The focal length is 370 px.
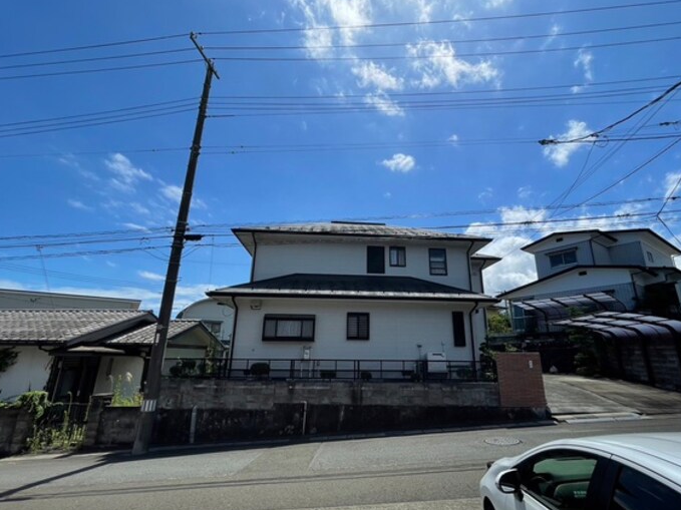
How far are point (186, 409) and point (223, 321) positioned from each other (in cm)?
2159

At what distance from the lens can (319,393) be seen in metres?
12.4

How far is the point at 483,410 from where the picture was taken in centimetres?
1211

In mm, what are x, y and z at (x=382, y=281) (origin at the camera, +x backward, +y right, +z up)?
(-16989, 1977, -1218)

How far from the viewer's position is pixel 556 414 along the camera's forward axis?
11.8 meters

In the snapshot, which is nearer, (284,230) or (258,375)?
(258,375)

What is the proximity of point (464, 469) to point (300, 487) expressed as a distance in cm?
305

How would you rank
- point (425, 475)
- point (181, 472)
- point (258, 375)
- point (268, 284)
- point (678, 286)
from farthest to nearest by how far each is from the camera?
point (678, 286) > point (268, 284) > point (258, 375) > point (181, 472) > point (425, 475)

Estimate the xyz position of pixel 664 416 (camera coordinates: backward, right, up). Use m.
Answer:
(-11.02, 9.99, -4.99)

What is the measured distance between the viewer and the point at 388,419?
12173 millimetres

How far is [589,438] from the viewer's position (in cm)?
258

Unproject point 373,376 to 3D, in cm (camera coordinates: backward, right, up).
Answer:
(-1437, 132, -469)

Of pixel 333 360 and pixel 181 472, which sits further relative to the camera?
pixel 333 360

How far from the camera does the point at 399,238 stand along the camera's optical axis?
17.7 metres

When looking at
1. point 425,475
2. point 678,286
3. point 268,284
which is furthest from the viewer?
point 678,286

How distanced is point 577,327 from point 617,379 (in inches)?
110

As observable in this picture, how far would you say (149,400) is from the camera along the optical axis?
1085cm

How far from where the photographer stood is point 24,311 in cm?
1955

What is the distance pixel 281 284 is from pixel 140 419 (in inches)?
273

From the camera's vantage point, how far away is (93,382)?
1646cm

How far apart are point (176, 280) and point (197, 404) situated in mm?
4240

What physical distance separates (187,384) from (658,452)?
509 inches

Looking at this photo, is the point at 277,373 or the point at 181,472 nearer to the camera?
the point at 181,472
